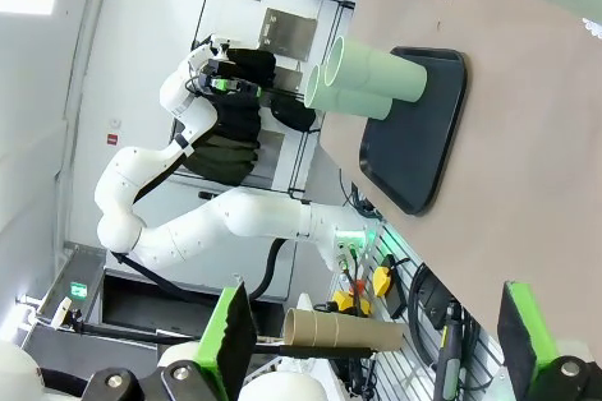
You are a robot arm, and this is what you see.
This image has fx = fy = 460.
For my lab report, what is the width of the cup at <359, 68>? I need it in cm. Digits only. Answer: 6.9
how far away is the cup at <359, 68> from the camera in this shot
I need it in cm. Digits only. Answer: 72.0
What size is the cup at <359, 68> along its longest edge? I need it in cm. Digits only. Answer: 17.5
